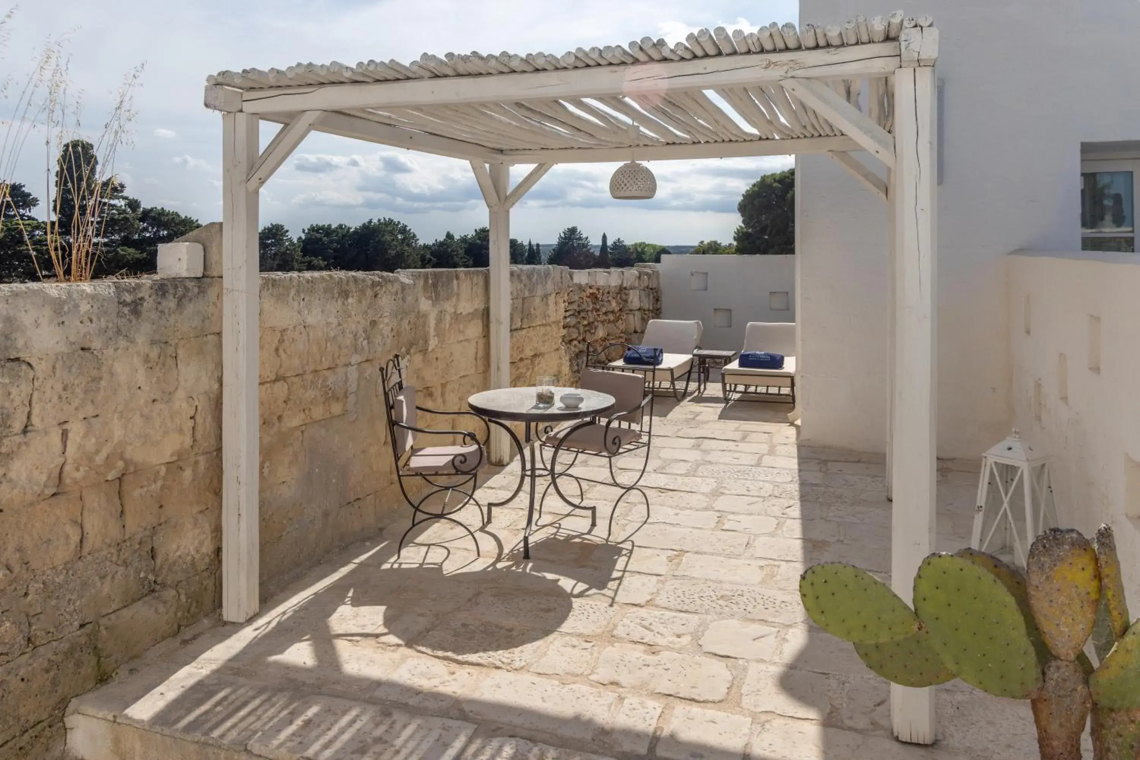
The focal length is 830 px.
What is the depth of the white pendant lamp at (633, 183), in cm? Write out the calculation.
Endpoints: (608, 183), (657, 183)
Physical size ≈ 29.1 cm
Apparent size = 657 - 608 = 49 px
Distance from the camera = focal length × physical size / apparent size = 830 × 29.1 / 49 = 492.9 cm
